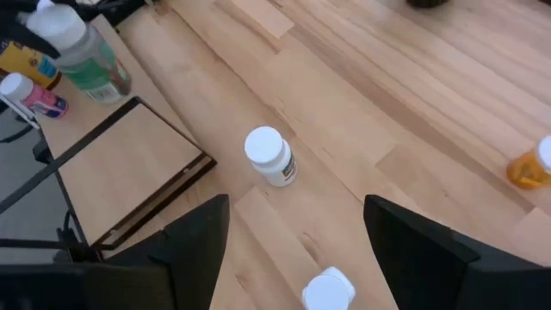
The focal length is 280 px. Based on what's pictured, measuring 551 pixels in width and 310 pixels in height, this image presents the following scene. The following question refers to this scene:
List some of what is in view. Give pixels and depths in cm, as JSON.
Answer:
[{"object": "white-capped bottle", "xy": [329, 291], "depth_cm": 25.4}]

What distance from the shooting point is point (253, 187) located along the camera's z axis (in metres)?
0.396

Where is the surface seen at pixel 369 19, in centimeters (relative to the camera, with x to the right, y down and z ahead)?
(15.8, -22.6, 45.4)

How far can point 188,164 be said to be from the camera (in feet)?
1.250

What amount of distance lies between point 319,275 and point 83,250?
31.9 cm

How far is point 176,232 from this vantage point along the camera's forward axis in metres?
0.073

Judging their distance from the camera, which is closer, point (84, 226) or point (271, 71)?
point (84, 226)

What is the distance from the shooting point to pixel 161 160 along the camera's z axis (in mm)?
392

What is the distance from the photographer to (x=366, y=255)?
333 mm

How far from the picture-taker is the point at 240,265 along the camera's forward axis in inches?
14.21

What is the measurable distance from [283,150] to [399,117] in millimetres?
183

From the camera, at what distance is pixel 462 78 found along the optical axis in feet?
1.260

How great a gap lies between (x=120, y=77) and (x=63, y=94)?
21.9 centimetres

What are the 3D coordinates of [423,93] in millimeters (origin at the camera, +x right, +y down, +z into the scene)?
(209, -90, 389)

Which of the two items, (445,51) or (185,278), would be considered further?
(445,51)

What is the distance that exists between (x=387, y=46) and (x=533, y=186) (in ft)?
0.858

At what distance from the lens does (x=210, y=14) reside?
21.40 inches

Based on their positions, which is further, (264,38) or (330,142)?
(264,38)
